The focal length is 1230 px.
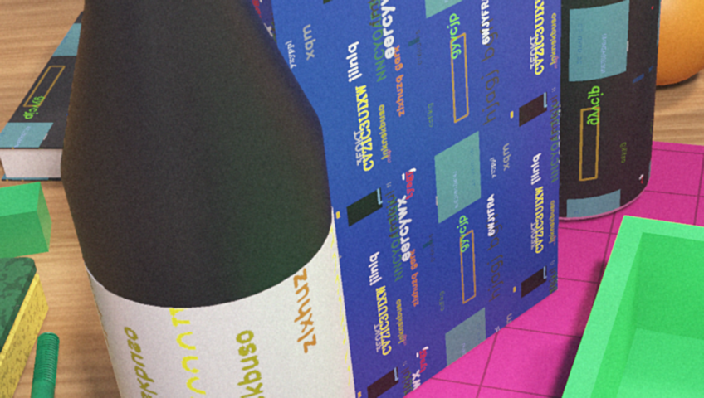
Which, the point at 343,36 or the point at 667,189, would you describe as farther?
the point at 667,189

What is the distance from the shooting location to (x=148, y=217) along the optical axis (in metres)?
0.255

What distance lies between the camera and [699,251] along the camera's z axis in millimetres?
387

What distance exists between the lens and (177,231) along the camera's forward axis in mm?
256

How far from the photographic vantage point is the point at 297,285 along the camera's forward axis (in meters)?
0.277

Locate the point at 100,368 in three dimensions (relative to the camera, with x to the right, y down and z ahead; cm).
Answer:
(-8.8, 5.9, 42.6)

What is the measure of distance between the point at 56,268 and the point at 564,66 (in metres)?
0.208

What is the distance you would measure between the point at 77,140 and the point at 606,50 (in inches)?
8.73

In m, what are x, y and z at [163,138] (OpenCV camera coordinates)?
(-0.038, -0.012, 0.250)

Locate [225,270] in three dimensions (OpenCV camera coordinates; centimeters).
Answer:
(-2.7, 1.5, 26.4)

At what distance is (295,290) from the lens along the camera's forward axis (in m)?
0.277

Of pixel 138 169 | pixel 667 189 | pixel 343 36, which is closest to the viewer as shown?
pixel 138 169

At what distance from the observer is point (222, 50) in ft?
0.819

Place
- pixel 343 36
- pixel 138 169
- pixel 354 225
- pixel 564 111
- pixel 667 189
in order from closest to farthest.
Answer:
1. pixel 138 169
2. pixel 343 36
3. pixel 354 225
4. pixel 564 111
5. pixel 667 189

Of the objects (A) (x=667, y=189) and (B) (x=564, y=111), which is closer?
(B) (x=564, y=111)

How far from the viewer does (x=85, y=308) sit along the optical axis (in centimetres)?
45.4

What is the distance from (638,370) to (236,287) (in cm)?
18.0

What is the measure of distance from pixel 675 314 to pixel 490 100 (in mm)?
101

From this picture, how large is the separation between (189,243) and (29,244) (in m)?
0.242

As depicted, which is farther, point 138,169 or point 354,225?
point 354,225

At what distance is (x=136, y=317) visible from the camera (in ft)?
0.901

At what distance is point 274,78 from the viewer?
261 mm

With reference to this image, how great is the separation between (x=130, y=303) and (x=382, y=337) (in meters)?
0.124
